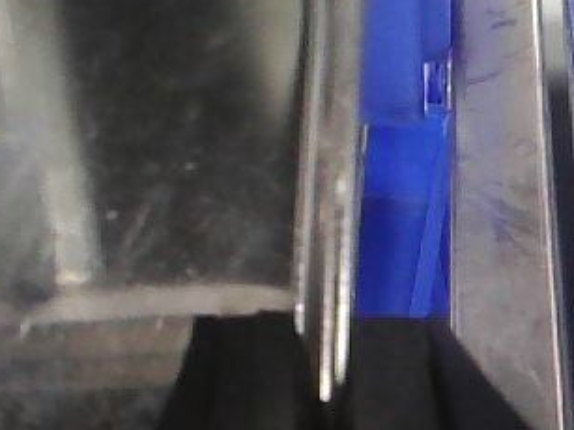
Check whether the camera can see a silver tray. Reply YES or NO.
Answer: YES
